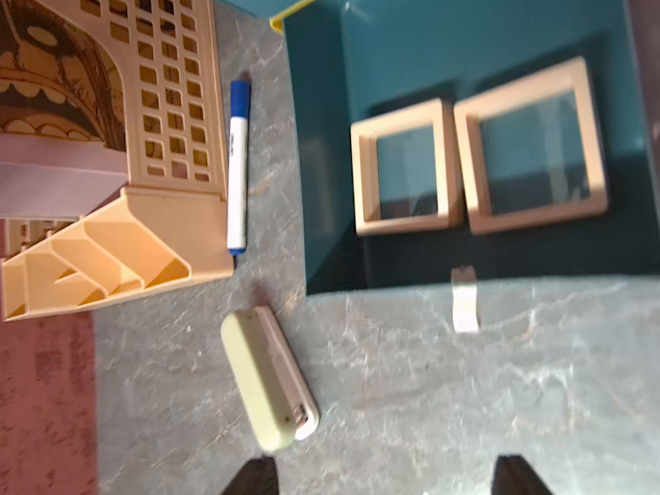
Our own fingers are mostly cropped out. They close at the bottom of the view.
Depth aside, aligning with the open teal drawer @ (437, 48) needs a move of 3.6 cm right and 6.7 cm up.
The remaining forward travel before the fingers are even with the open teal drawer @ (437, 48) is 23.0 cm.
